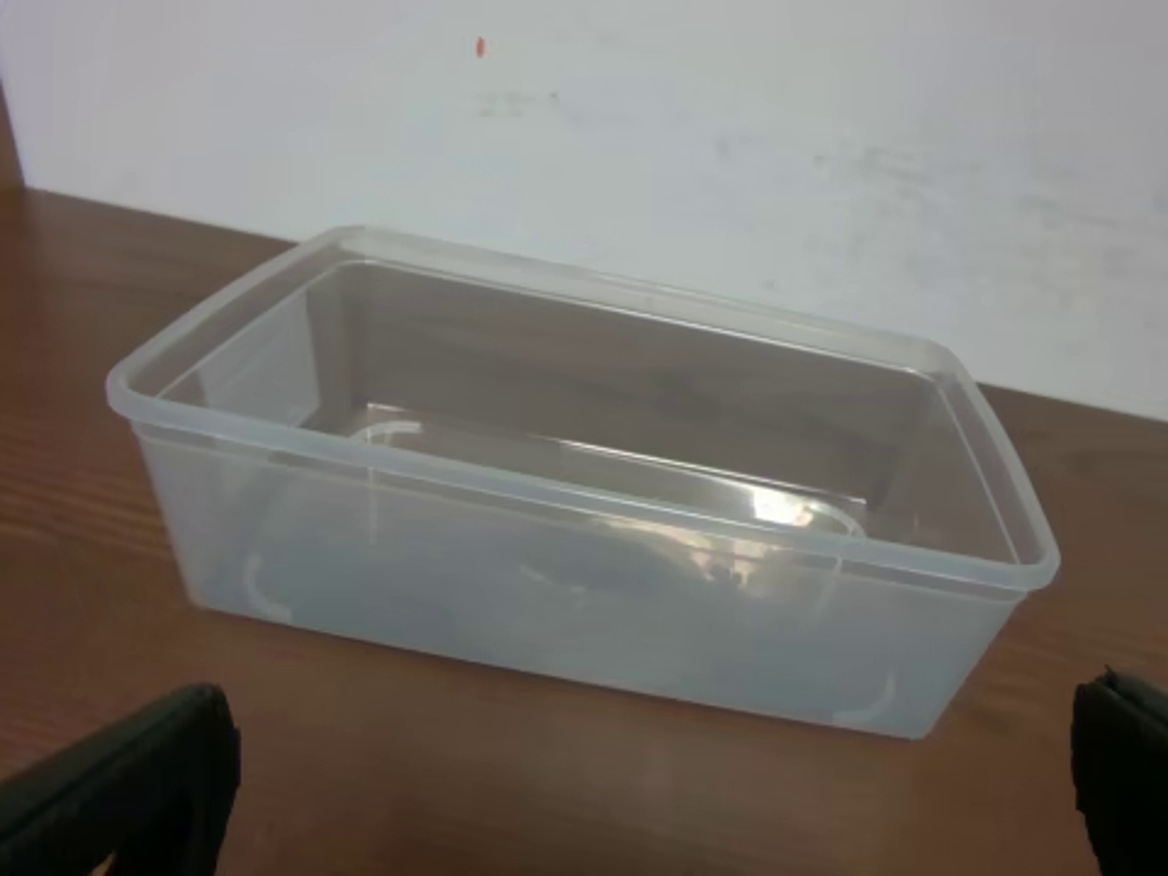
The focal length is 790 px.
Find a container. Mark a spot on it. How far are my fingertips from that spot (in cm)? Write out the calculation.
Where the fingertips would meet: at (674, 720), depth ≈ 9.5 cm
Container: at (560, 536), depth ≈ 25.7 cm
Ahead = object depth - fingertip depth = 25.7 - 9.5 = 16.2 cm
Right of the fingertips ≈ -3.8 cm
Down from the fingertips ≈ -0.3 cm
Straight-line distance = √(ahead² + right² + down²) = √(16.2² + (-3.8)² + (-0.3)²) = 16.6 cm
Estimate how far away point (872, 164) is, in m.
0.55
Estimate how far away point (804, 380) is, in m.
0.42
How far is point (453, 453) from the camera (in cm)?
41.3
